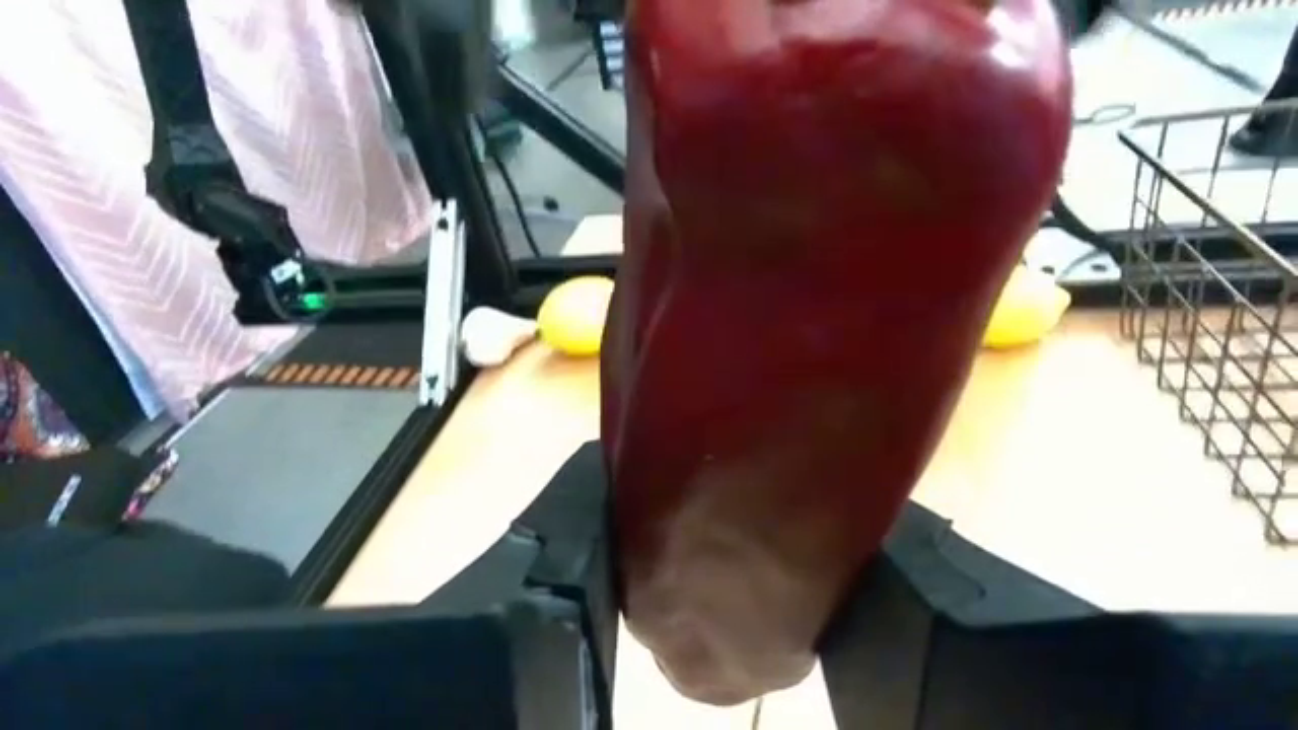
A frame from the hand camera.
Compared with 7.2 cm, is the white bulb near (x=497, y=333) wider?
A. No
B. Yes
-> A
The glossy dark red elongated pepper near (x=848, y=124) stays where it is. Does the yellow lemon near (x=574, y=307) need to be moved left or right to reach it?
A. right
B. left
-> A
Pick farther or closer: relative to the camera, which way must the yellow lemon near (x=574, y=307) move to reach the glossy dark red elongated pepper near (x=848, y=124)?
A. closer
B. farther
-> A
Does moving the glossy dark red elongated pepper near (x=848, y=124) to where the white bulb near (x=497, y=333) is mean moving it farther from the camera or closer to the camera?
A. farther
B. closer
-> A
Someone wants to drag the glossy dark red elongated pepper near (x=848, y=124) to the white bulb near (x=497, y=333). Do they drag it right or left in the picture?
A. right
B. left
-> B
